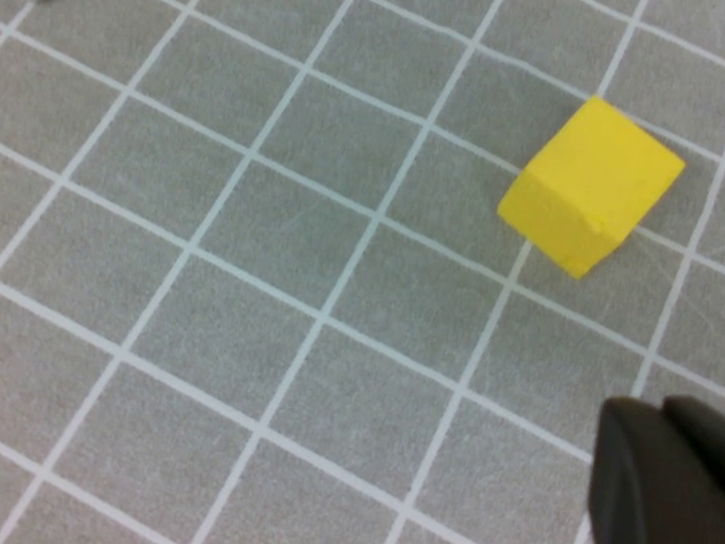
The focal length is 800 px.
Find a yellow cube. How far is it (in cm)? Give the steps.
Location: (592, 184)
Endpoints: (537, 247), (639, 128)
Size in pixels = sqrt((639 - 537)**2 + (247 - 128)**2) = 157 px
Actual size ~ 4.8 cm
Depth = focal length * actual size / size in pixels = 800 * 4.8 / 157 = 24.5 cm
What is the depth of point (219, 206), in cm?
26.7
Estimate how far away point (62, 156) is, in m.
0.269
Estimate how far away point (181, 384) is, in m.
0.244
